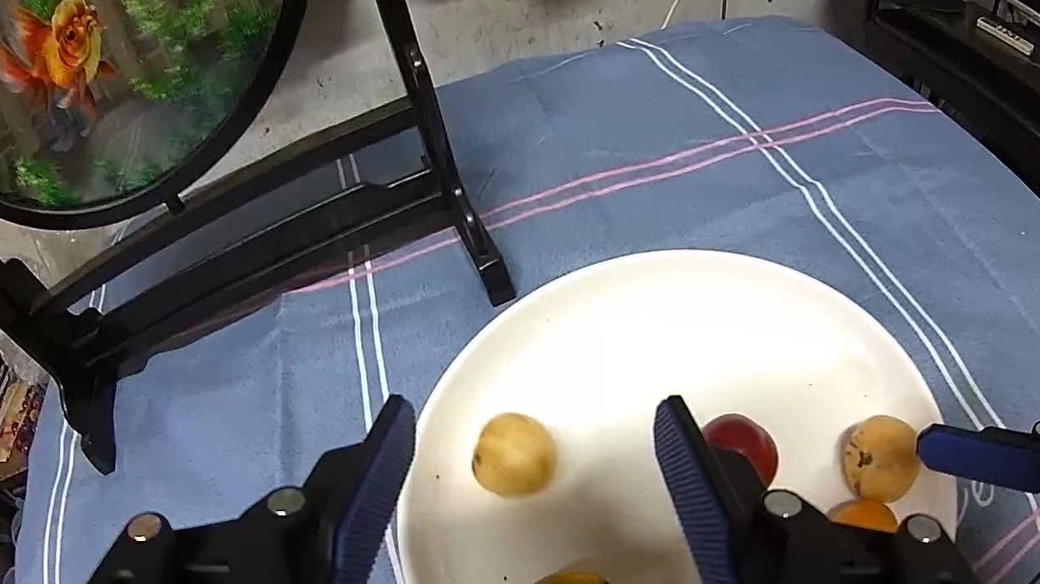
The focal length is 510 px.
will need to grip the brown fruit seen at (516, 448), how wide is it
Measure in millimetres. 36 mm
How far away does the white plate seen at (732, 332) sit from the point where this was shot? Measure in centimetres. 25.5 cm
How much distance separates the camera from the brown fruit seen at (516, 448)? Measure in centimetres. 20.9 cm
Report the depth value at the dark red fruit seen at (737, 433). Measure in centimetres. 19.3 cm
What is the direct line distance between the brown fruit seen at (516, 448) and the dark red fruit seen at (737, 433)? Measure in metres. 0.094 m
